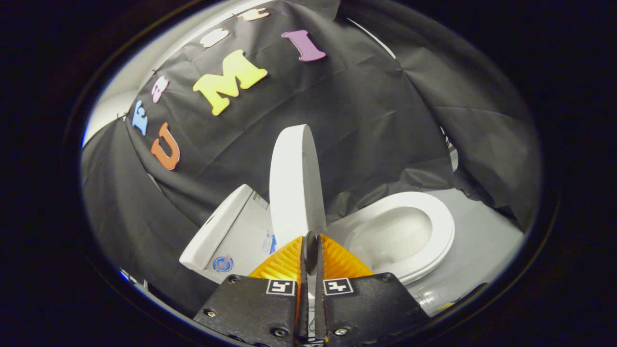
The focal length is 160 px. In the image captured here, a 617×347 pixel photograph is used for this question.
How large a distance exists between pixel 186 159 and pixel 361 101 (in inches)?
48.40

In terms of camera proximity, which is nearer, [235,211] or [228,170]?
[235,211]

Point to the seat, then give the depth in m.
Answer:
(441, 219), 0.283 m

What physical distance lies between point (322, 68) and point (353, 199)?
1024mm

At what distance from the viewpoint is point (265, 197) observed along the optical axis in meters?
1.054

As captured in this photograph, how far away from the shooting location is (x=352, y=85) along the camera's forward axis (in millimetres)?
732

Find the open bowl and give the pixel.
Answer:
(393, 236)

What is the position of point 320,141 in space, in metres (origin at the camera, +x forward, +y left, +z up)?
(0.897, -0.046, 0.231)

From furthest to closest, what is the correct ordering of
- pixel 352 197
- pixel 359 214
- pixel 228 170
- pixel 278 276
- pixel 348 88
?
pixel 352 197
pixel 228 170
pixel 348 88
pixel 359 214
pixel 278 276

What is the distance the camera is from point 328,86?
0.730 m

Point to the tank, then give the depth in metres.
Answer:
[219, 231], 0.285 metres

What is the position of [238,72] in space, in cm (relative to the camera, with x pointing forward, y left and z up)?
(59.1, 41.1, 65.6)

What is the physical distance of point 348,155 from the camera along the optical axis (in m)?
0.954

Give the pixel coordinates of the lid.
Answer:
(294, 186)

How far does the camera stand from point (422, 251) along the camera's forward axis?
247 millimetres

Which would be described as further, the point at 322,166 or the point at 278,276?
the point at 322,166

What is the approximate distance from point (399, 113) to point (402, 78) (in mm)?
263

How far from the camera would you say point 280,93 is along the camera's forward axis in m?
0.720

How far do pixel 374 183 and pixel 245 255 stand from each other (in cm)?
97.1

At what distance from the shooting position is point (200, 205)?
38.70 inches

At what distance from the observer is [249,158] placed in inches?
35.11
